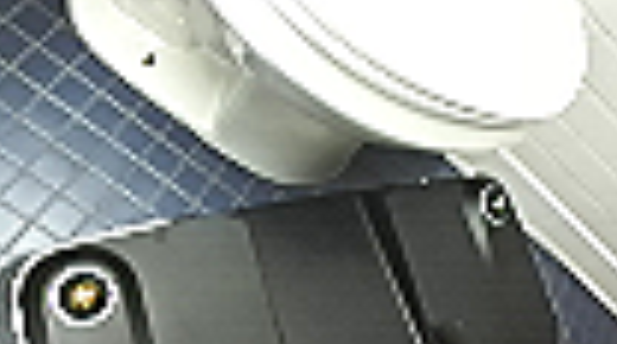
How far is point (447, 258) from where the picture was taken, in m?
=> 0.684
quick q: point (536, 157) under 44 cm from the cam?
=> nope
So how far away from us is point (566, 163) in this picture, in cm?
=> 99.4
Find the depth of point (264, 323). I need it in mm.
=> 557
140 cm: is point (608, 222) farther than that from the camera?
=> nope
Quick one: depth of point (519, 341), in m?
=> 0.674
